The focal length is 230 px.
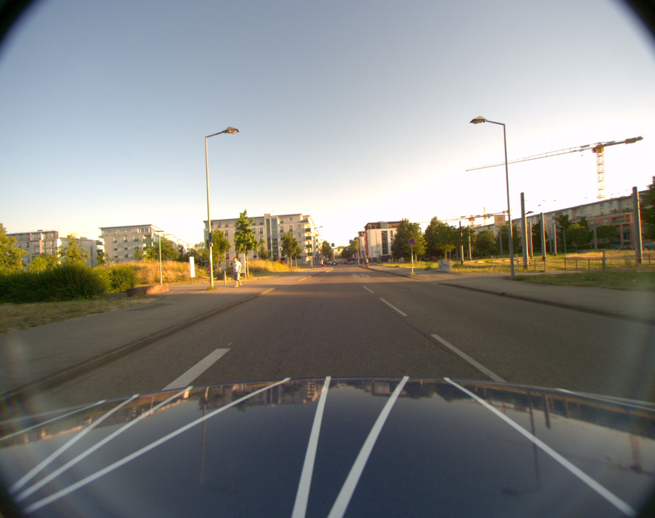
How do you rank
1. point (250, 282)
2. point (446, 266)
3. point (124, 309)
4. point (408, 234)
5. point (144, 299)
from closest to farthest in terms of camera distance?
point (124, 309)
point (144, 299)
point (250, 282)
point (446, 266)
point (408, 234)

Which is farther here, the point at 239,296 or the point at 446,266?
the point at 446,266

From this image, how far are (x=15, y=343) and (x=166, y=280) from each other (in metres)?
17.2

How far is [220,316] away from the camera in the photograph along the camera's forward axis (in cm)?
714

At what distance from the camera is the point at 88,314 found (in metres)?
7.45

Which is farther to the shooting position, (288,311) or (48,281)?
(48,281)

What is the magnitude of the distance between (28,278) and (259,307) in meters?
10.9

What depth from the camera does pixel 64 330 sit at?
575 centimetres

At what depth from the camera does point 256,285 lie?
15784mm

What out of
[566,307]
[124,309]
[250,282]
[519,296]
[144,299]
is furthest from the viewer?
[250,282]

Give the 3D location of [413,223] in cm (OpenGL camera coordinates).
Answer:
(1665, 751, -4536)

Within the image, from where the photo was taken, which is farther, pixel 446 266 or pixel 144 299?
pixel 446 266

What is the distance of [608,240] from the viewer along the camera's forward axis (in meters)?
74.9

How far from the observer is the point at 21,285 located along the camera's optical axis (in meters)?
10.2

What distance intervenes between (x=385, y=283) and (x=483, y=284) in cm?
543

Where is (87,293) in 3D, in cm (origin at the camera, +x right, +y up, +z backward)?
(-1098, -143, -1045)

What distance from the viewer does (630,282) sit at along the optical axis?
10.2 metres

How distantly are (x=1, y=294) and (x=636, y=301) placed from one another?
23604 millimetres

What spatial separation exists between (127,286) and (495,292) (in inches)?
727

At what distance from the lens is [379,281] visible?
16.9 meters

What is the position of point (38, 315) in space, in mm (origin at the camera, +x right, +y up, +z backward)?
(-9098, -1694, -7204)

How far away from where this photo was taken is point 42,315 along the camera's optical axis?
7.33 m

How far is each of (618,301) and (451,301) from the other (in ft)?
14.7
